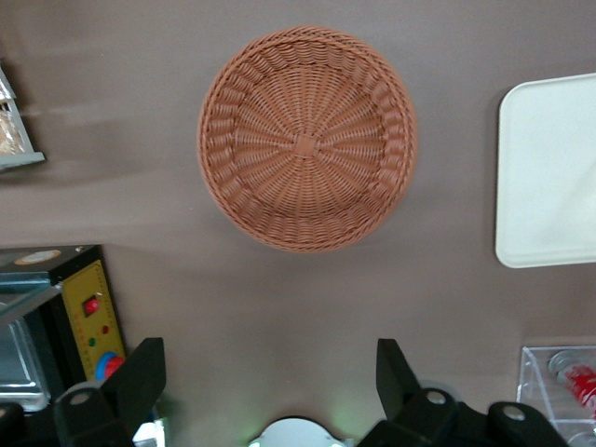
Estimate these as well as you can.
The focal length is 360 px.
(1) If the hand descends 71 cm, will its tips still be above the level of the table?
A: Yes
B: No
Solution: B: No
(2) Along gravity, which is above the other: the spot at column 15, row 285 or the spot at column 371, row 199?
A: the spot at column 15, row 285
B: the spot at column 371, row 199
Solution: A: the spot at column 15, row 285
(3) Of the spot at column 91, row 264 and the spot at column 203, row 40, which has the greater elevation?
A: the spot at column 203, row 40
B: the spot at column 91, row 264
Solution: B: the spot at column 91, row 264
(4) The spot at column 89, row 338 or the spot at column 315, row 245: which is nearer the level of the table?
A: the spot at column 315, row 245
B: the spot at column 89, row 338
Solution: A: the spot at column 315, row 245
